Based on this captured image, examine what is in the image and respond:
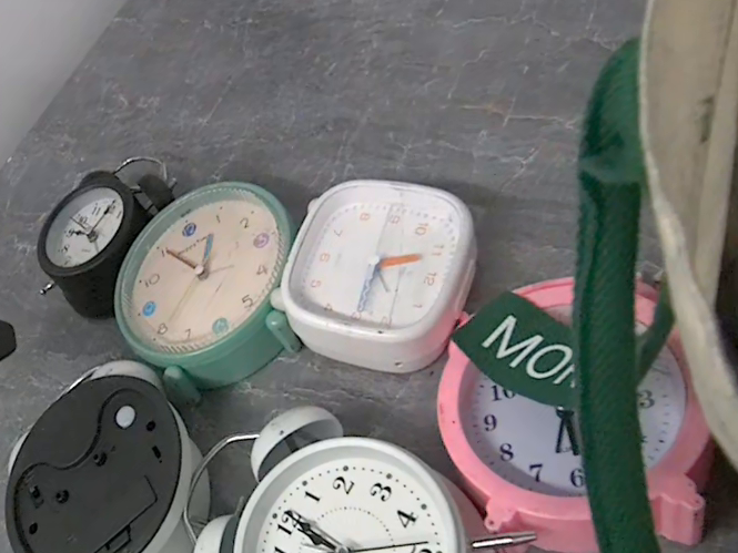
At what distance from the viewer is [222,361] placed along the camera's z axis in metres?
0.430

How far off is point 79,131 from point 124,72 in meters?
0.065

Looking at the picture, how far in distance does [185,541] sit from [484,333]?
0.597ft

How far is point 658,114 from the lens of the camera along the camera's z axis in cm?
18.1

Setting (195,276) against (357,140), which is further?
(357,140)

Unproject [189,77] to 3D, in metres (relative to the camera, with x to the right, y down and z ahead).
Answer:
(-0.152, -0.154, 0.627)

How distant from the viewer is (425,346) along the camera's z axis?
0.399 metres

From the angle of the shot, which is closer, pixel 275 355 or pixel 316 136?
pixel 275 355

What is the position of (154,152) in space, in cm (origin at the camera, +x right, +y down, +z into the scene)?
(-17.3, -9.4, 59.3)

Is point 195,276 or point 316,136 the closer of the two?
point 195,276

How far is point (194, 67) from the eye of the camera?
0.631 m

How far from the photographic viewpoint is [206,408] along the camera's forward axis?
0.444 m

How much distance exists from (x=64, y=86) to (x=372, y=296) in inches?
17.29

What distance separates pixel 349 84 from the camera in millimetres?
558

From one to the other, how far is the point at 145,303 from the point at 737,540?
0.324 metres

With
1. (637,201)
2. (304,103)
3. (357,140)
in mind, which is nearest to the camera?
(637,201)

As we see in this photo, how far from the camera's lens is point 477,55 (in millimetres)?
531

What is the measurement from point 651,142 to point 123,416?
30.5cm

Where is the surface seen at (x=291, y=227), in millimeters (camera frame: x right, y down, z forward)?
(-49, -26, 452)

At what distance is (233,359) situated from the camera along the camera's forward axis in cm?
43.2

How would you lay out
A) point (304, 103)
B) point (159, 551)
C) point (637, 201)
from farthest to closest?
point (304, 103)
point (159, 551)
point (637, 201)

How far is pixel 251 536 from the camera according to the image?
1.115 feet

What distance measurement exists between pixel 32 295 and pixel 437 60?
0.332 meters
